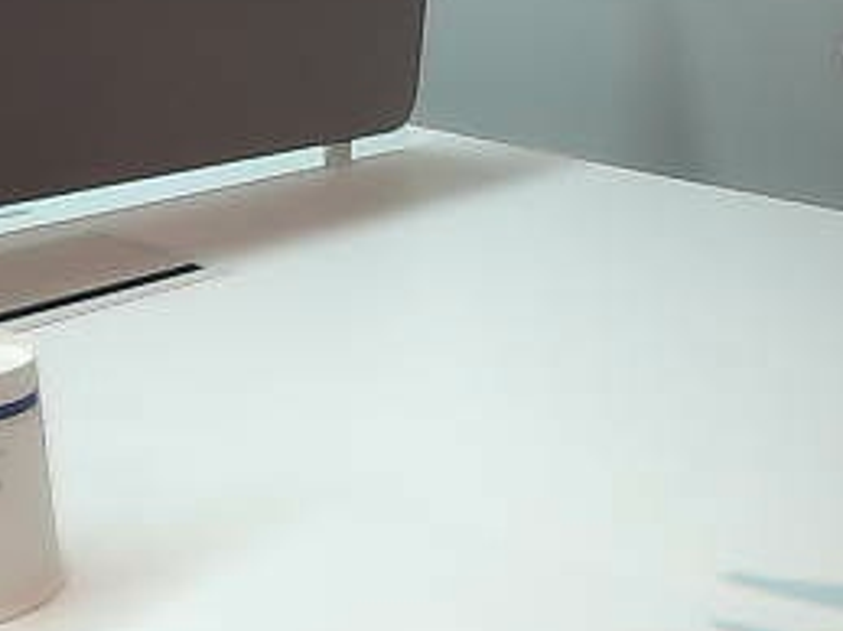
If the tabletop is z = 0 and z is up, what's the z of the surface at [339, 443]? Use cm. 0.0
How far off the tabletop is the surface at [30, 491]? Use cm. 4.1
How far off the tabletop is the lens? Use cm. 26.4
